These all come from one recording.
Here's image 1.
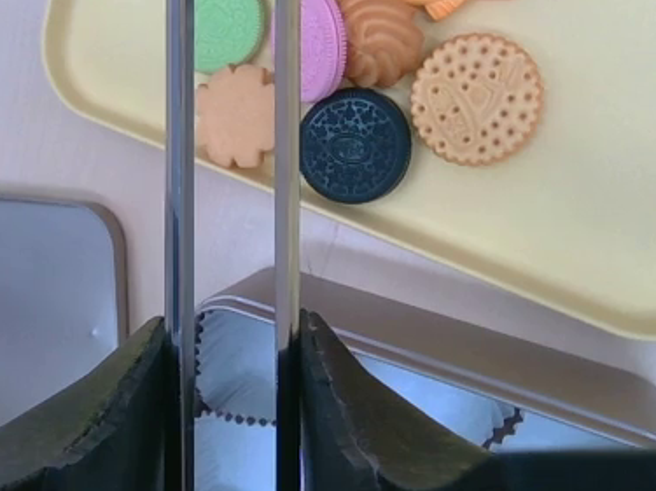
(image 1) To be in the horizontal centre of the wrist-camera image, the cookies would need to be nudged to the left.
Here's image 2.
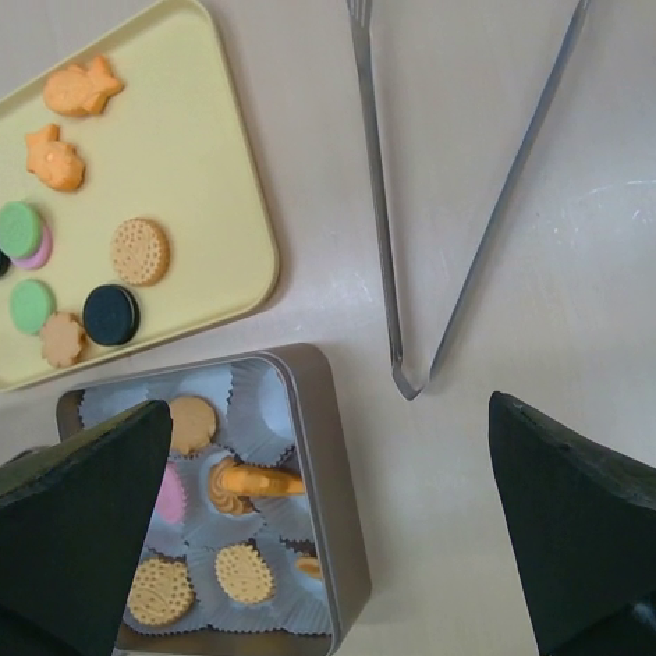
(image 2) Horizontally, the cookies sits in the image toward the left.
